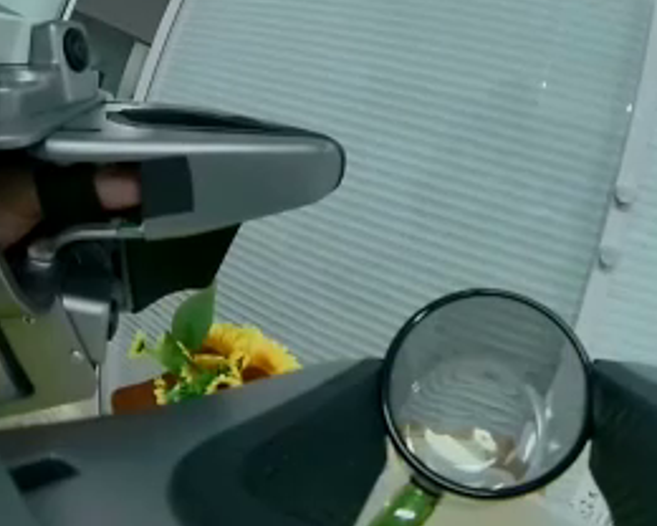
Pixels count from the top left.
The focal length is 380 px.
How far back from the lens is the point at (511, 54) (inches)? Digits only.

19.0

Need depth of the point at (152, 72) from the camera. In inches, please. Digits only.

34.4

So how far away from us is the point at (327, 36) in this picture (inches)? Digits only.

25.5

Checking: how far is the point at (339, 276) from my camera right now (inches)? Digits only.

26.4

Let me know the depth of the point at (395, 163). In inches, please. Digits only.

23.8

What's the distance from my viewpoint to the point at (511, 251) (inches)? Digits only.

20.6

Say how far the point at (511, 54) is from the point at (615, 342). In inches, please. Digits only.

18.8

